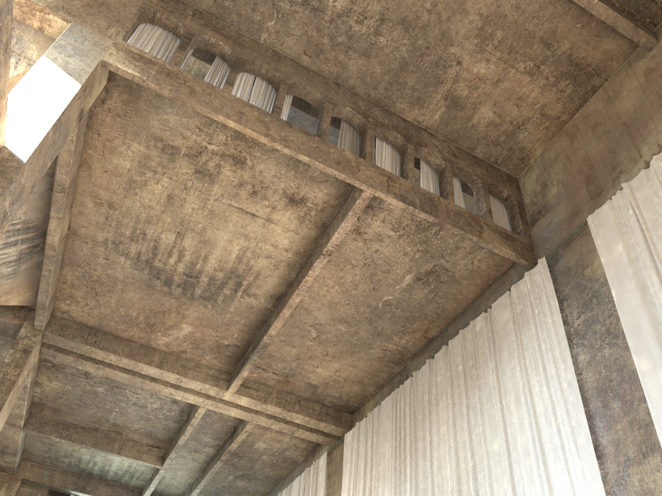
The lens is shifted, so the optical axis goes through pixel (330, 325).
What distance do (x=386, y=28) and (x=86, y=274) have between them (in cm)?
794

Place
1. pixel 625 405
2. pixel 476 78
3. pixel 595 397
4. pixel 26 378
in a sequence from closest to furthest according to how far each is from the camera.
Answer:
pixel 625 405 → pixel 595 397 → pixel 476 78 → pixel 26 378

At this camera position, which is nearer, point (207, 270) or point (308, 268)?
point (308, 268)

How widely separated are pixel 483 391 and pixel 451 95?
5.72 metres

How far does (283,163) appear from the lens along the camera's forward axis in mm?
9871

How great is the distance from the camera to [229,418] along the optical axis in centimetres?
1668

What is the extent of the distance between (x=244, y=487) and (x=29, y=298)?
1043 cm

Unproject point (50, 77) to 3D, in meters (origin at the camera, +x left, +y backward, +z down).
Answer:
(3.66, -7.42, -3.23)

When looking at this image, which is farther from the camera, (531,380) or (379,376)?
(379,376)

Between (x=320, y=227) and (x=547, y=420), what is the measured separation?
5.32m

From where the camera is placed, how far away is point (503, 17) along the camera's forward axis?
9866 millimetres

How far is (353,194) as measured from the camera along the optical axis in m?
10.0

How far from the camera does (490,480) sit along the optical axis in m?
9.38

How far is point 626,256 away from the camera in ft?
27.3

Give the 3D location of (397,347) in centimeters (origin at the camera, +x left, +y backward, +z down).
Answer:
(-158, -1352, 53)

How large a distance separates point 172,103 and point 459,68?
5.29 m

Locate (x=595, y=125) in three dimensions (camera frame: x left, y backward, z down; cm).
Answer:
(-485, -1042, -366)

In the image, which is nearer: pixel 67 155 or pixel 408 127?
pixel 67 155

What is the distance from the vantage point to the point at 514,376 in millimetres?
9730

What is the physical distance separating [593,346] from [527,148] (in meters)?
5.09

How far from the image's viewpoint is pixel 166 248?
1163 cm

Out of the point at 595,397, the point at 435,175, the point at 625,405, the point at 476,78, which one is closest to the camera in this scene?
the point at 625,405

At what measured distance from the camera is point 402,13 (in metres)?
9.94
